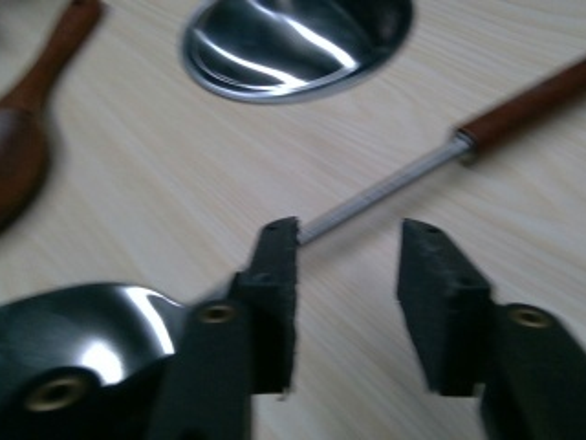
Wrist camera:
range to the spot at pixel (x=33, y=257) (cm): 19.0
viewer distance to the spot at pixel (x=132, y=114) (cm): 23.1
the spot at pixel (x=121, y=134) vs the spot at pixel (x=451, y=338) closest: spot at pixel (x=451, y=338)
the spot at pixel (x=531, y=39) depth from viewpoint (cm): 20.6
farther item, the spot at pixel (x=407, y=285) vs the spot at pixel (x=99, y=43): spot at pixel (x=99, y=43)
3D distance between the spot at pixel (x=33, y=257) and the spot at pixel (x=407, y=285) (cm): 17.6
